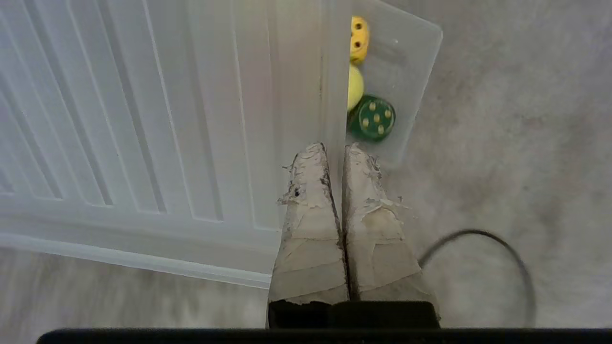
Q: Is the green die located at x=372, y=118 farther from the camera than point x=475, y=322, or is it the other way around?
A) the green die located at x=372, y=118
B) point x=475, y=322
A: B)
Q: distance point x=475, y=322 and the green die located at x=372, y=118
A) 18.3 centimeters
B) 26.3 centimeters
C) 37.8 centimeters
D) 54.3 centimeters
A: C)
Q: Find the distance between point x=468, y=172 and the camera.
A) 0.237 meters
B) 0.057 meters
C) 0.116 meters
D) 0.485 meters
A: D)
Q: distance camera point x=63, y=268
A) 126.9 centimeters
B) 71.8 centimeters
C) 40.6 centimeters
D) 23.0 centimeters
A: C)
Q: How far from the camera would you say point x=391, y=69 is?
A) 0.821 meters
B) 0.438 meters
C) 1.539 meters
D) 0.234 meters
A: B)
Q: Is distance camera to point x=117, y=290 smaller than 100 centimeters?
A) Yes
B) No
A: A)
